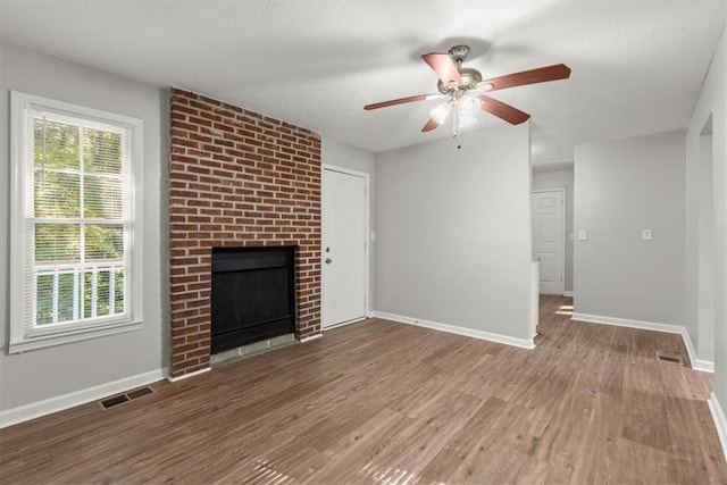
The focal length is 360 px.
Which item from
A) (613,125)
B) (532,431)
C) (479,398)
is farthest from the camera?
(613,125)

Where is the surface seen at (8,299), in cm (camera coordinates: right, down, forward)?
(-222, 36, 223)

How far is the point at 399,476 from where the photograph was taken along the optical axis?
1.76 m

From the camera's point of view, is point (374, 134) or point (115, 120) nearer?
point (115, 120)

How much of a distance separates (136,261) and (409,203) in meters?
3.17

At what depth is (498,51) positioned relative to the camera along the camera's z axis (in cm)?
229

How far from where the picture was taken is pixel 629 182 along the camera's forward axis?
4.44m

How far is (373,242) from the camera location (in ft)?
16.8

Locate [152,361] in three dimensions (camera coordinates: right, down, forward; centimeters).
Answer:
(-170, 96, 288)

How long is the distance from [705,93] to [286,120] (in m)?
3.55

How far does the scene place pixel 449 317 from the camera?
4.36 metres

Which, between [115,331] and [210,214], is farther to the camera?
[210,214]

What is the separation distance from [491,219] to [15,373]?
4164 millimetres

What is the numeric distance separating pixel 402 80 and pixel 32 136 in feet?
8.37

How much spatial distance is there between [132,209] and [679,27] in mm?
3782

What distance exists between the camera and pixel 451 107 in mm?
2416

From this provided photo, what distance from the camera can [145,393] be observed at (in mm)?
2662

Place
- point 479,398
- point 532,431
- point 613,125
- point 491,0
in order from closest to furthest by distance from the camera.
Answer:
point 491,0, point 532,431, point 479,398, point 613,125

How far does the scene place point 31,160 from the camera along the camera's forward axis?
232 centimetres

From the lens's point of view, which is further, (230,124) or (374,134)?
(374,134)

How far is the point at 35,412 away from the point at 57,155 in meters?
1.71

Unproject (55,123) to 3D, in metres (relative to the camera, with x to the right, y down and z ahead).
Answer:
(-2.11, -0.81, 2.43)

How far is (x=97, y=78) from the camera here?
8.47 ft
